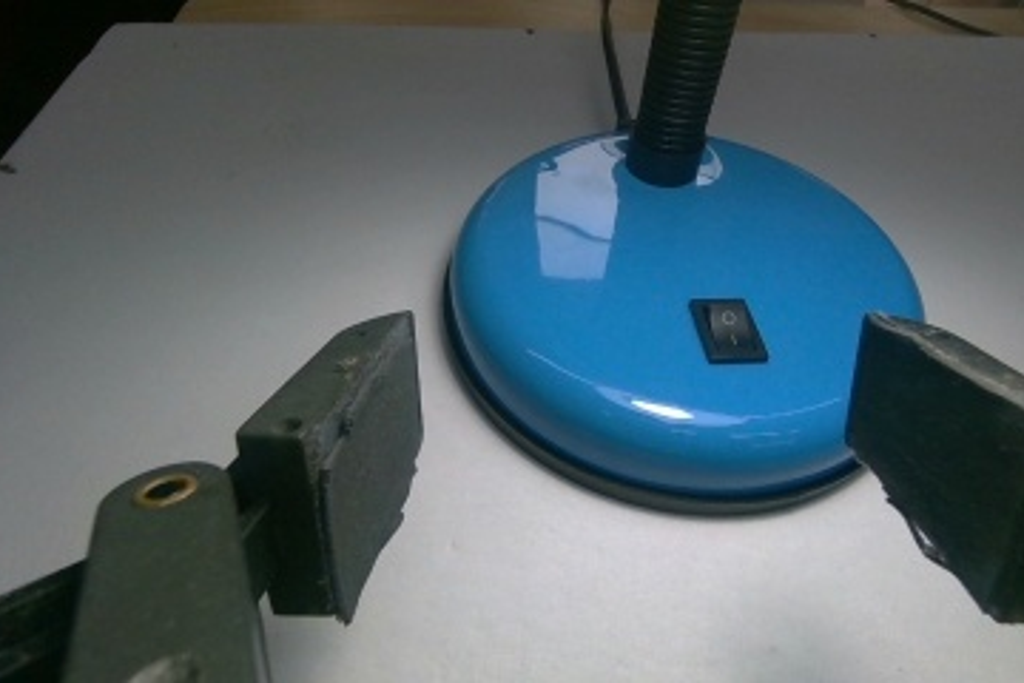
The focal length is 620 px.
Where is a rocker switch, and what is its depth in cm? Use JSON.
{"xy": [729, 325], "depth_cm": 15.6}
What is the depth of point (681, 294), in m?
0.165
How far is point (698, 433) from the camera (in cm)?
14.0
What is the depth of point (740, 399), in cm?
14.4
